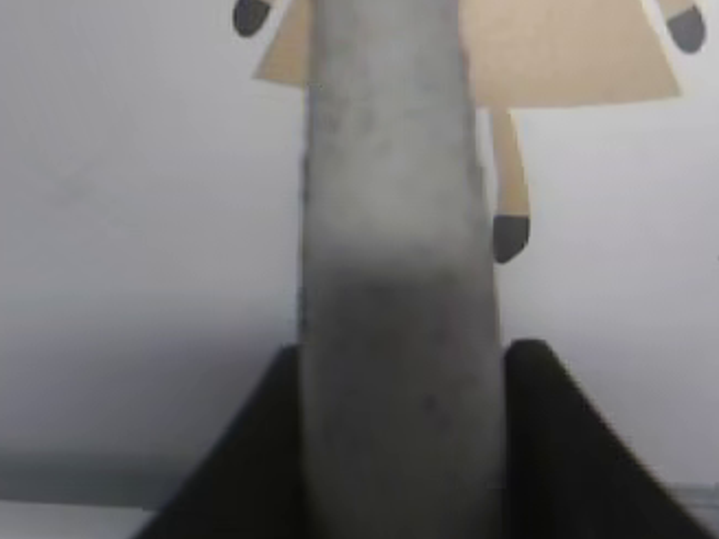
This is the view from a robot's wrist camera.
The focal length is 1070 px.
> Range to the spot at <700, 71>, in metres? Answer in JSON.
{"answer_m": 0.149}
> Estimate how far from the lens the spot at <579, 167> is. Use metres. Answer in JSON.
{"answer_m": 0.153}
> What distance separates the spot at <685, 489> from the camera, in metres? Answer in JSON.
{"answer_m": 0.156}
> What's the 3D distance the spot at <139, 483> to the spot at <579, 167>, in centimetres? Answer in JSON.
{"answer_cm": 8.2}
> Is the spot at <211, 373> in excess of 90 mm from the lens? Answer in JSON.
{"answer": true}
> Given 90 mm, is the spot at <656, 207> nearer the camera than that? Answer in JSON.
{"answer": false}
